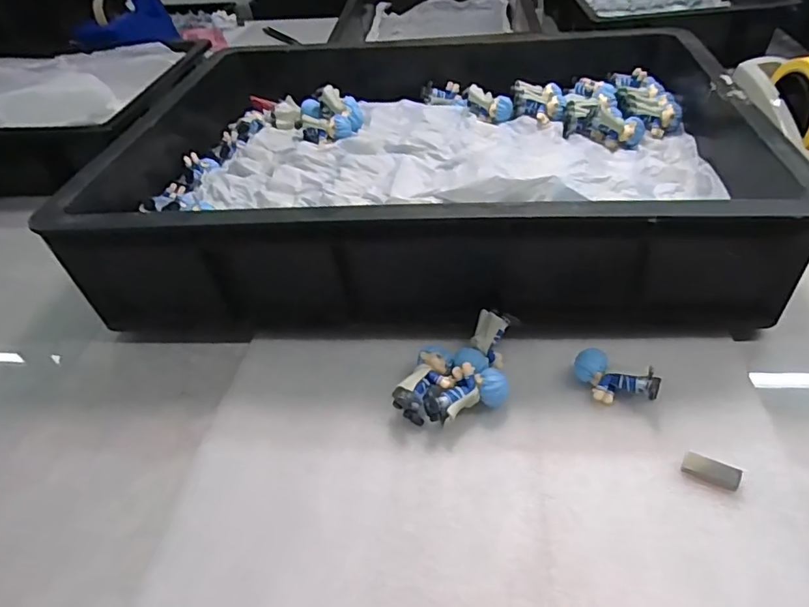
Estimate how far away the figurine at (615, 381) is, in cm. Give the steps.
Opposite edges: (573, 367), (657, 395)
Real size: about 6.7 cm
Size in pixels = sqrt((657 - 573)^2 + (395 - 367)^2) = 89 px
Focal length: about 520 px
Distance from the camera = focal length * real size / size in pixels = 520 * 6.7 / 89 = 39.1 cm
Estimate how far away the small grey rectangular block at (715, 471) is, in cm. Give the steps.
Opposite edges: (682, 459), (740, 482)
Real size: about 4.1 cm
Size in pixels = sqrt((740 - 682)^2 + (482 - 459)^2) = 62 px
Distance from the camera = focal length * real size / size in pixels = 520 * 4.1 / 62 = 34.4 cm
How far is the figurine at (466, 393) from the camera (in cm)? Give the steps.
Opposite edges: (423, 406), (507, 380)
Real size: about 6.6 cm
Size in pixels = sqrt((507 - 423)^2 + (406 - 380)^2) = 88 px
Distance from the camera = focal length * real size / size in pixels = 520 * 6.6 / 88 = 39.0 cm
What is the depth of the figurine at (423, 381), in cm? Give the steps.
Opposite edges: (439, 346), (404, 417)
Real size: about 6.0 cm
Size in pixels = sqrt((439 - 404)^2 + (417 - 346)^2) = 79 px
Distance from the camera = focal length * real size / size in pixels = 520 * 6.0 / 79 = 39.5 cm
